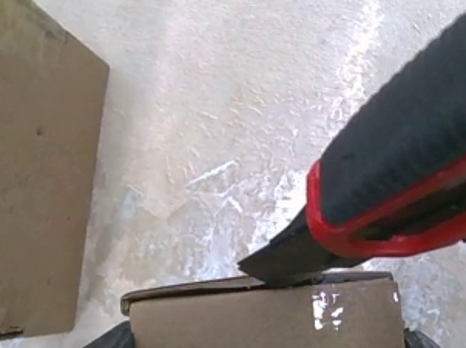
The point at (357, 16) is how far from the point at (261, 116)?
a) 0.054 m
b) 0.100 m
a
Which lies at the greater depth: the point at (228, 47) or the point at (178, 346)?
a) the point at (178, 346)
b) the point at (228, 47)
b
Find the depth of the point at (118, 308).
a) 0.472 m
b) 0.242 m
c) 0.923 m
b
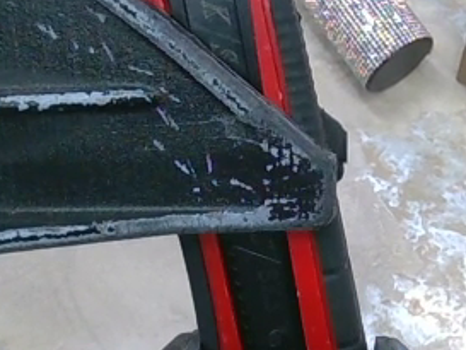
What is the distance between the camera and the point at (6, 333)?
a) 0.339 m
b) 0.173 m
a
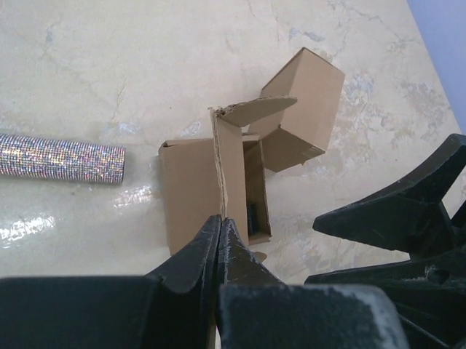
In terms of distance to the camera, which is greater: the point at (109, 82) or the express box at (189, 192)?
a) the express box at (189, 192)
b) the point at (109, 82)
b
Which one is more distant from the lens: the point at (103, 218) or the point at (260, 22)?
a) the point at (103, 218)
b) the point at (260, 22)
b
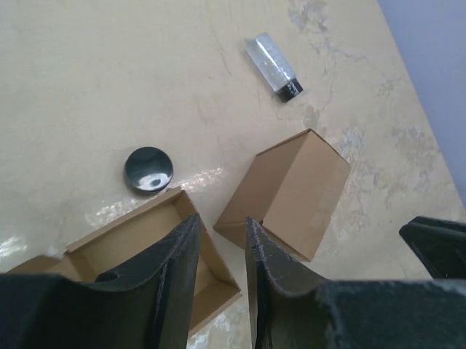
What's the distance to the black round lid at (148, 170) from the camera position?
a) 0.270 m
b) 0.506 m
a
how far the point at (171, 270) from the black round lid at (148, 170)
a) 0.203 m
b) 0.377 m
a
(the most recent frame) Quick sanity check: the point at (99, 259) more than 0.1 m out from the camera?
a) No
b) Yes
b
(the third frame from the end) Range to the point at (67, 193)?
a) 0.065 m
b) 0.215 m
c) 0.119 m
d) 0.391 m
c
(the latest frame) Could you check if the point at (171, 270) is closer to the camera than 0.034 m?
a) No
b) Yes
a
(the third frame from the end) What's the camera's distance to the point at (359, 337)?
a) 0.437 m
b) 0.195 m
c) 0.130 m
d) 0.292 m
c
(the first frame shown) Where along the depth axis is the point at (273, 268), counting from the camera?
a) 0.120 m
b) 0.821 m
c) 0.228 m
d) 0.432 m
a
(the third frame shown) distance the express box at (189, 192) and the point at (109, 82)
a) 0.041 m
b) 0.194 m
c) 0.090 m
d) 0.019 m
b
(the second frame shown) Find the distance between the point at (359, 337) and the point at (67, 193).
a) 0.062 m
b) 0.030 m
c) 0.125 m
a
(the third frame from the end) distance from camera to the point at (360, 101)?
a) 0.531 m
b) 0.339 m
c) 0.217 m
b
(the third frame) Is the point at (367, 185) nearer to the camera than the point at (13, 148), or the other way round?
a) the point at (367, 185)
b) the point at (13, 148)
b
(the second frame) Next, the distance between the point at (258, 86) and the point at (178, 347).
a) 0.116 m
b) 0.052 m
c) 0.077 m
b
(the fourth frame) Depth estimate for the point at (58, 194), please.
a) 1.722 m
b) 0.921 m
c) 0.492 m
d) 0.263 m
d
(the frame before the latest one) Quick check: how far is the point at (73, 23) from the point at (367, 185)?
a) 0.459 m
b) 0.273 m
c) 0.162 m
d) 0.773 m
a
